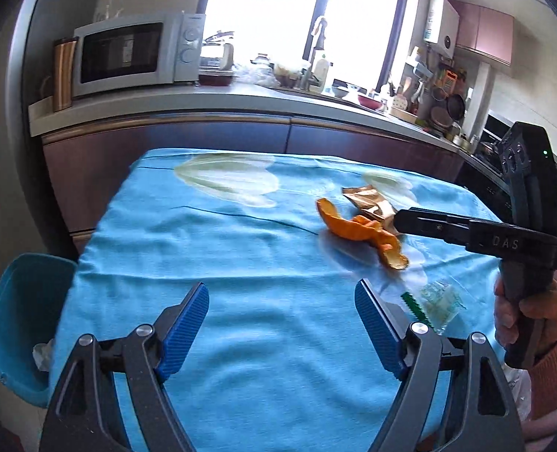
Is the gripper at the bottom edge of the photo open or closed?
Open
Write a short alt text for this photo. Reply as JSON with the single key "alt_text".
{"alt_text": "A curved orange object and crumpled packets, with black gripper jaws in front and a hand holding a black device at the right"}
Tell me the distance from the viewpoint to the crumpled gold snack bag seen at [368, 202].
about 0.312 m
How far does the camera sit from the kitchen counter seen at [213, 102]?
about 0.490 m
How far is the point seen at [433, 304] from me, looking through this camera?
about 0.186 m
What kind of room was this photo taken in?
A kitchen
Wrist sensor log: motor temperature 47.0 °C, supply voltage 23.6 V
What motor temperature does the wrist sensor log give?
47.0 °C
